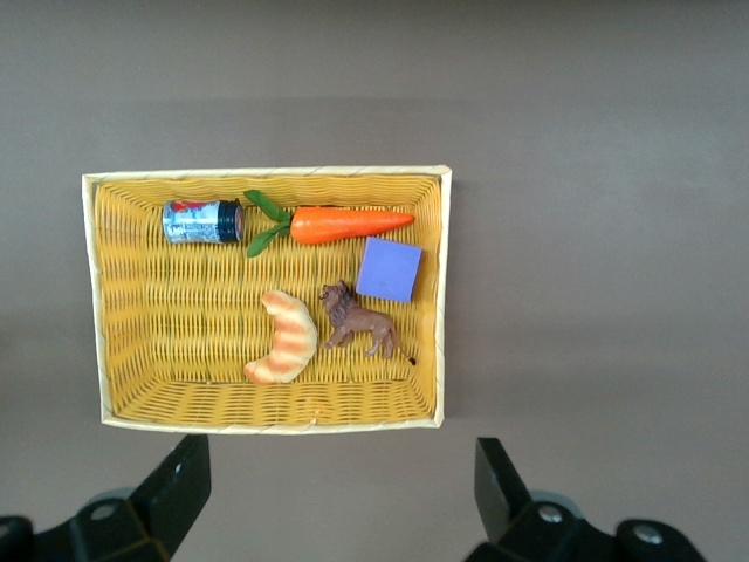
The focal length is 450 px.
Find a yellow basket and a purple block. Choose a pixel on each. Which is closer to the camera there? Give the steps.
Yellow basket: at (180, 316), depth ≈ 55.2 cm
Purple block: at (389, 269), depth ≈ 49.2 cm
Comparison: 49.2 < 55.2
Closer: purple block
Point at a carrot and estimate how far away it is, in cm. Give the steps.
Position in the image: (313, 225)
Edges: (276, 222), (413, 216)
Size in the image = sqrt((413 - 276)^2 + (222 - 216)^2) = 137 px
True size ≈ 15.9 cm
Distance from the camera = focal length * true size / size in the image = 450 * 15.9 / 137 = 52.2 cm
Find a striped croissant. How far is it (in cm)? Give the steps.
Position in the image: (295, 338)
Edges: (274, 382), (295, 298)
Size in the image = sqrt((295 - 274)^2 + (382 - 298)^2) = 87 px
True size ≈ 10.3 cm
Distance from the camera = focal length * true size / size in the image = 450 * 10.3 / 87 = 53.3 cm
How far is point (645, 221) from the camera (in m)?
0.55
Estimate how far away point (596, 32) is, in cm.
52.4
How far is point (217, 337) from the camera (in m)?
0.56
